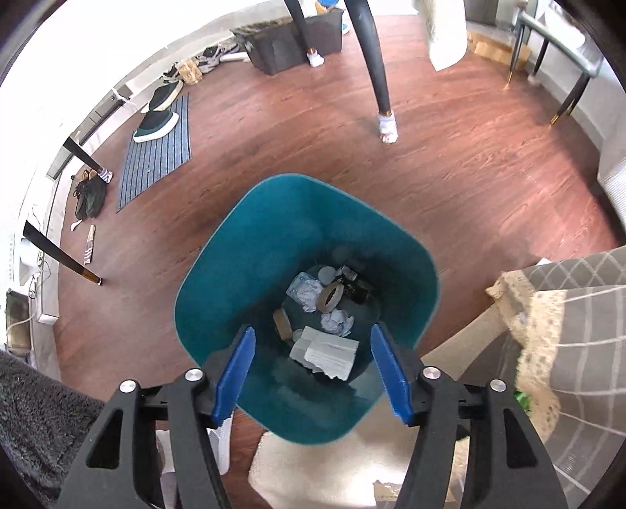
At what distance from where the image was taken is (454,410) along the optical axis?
0.05m

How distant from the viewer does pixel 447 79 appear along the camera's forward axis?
621 mm

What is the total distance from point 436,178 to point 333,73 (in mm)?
579

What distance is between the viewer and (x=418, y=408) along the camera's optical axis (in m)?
0.06

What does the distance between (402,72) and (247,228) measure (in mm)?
893

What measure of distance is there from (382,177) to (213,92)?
0.84 m

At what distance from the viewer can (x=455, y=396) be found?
60mm

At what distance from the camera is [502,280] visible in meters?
0.40

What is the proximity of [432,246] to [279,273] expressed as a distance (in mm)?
328

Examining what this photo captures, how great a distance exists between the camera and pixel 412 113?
1.924 ft

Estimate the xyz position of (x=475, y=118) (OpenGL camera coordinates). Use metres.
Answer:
(0.545, 0.486, -0.552)

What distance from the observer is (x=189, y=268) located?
0.56m

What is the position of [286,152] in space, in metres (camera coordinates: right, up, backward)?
(-0.071, 0.305, -0.607)

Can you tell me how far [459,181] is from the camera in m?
0.51

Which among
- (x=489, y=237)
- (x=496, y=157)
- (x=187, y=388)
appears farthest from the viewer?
(x=496, y=157)

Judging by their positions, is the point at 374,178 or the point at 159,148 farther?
the point at 159,148

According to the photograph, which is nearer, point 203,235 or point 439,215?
point 439,215
